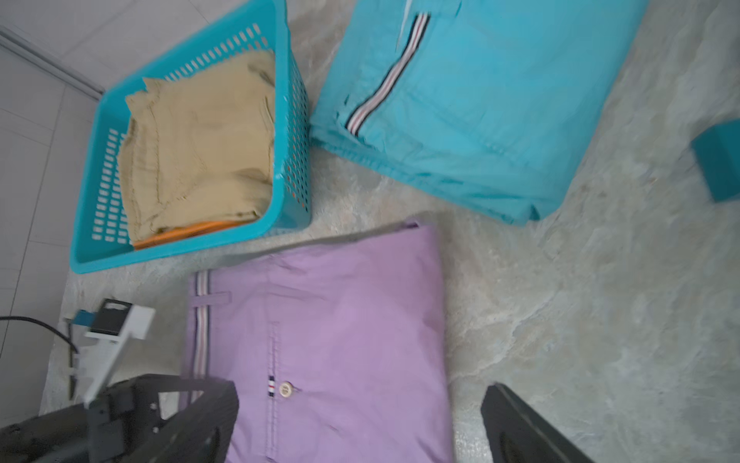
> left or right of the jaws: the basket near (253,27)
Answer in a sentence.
Compared with the jaws, the basket near (253,27) is off to the left.
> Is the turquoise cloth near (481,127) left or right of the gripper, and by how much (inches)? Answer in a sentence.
Centering the tool tip on the turquoise cloth near (481,127) calls for a sideways translation of 4.1in right.
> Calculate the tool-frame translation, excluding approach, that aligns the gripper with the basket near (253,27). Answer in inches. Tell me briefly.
You'd move 5.4in left and 6.2in up.
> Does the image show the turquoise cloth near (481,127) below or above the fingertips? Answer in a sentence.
In the image, the turquoise cloth near (481,127) is above the fingertips.
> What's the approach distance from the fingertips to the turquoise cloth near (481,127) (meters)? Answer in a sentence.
Along where the gripper points, the separation between its tips and the turquoise cloth near (481,127) is 0.188m.
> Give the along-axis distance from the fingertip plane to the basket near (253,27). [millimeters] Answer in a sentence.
In the gripper's forward direction, the gap from the tips to the basket near (253,27) measures 321mm.
